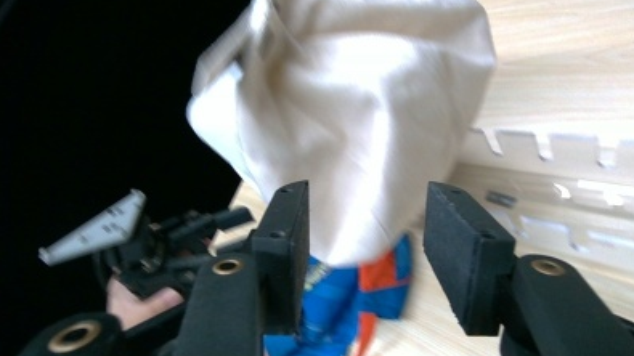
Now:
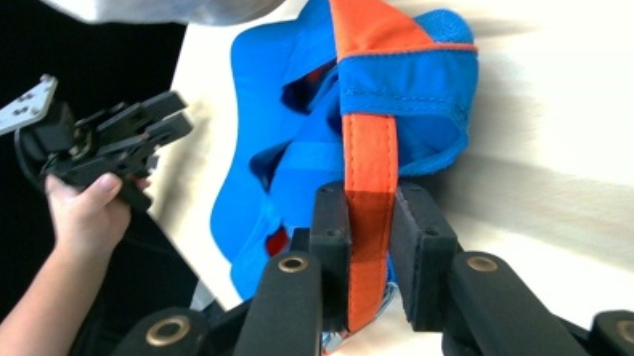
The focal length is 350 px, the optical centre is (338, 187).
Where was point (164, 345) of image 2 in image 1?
on the gripper
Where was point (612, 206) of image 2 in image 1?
out of view
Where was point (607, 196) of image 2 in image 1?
out of view
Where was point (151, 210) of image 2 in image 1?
hidden
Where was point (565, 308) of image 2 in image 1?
out of view
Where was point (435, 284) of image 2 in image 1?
on the gripper
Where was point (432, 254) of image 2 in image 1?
on the gripper
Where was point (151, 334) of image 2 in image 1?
on the gripper
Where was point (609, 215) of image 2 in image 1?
out of view
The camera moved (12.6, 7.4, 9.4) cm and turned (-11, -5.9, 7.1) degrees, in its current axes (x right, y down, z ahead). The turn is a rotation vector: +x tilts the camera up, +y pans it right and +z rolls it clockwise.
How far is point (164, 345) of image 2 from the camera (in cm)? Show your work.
Same point in image 1: it moves with the camera, so can't triangulate
Depth ≈ 5.3 cm
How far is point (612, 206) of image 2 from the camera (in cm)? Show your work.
Same point in image 1: out of view, so can't triangulate
Depth ≈ 11.4 cm
